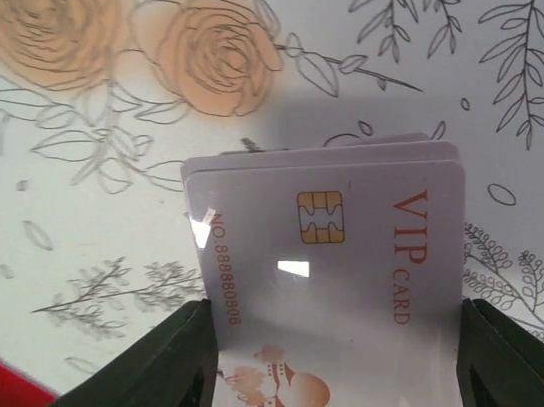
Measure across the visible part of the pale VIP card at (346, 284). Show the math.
Actual size ≈ 5.6 cm
Endpoints: (206, 287), (460, 283)
Size in pixels = √((460 - 206)² + (287 - 283)²) = 254 px
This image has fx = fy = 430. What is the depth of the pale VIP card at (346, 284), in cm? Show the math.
Distance from the camera = focal length × actual size / size in pixels = 430 × 5.6 / 254 = 9.5 cm
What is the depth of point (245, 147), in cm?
10.3
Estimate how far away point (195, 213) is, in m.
0.089
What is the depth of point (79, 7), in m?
0.095
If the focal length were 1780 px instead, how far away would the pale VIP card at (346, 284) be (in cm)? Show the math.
Distance from the camera = focal length × actual size / size in pixels = 1780 × 5.6 / 254 = 39.2 cm
